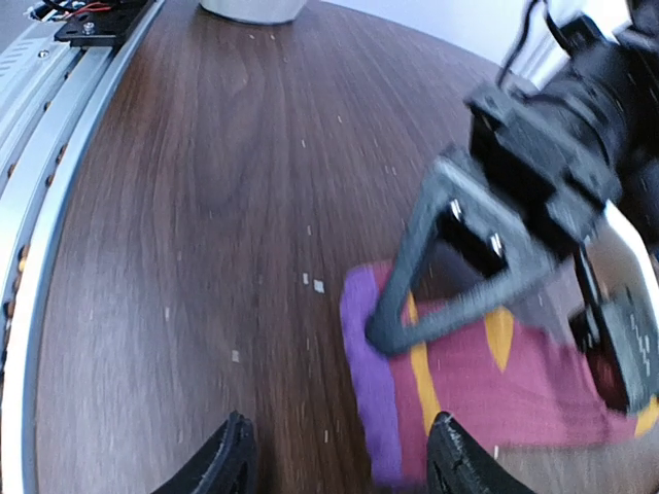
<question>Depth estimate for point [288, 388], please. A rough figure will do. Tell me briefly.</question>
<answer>Somewhere near 13 centimetres.</answer>
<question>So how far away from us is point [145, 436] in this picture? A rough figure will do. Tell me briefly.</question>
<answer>I'd say 10 centimetres.</answer>
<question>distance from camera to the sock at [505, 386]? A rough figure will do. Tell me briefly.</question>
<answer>Roughly 16 centimetres from the viewpoint.</answer>
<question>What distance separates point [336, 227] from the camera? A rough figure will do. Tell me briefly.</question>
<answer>19 centimetres from the camera.</answer>
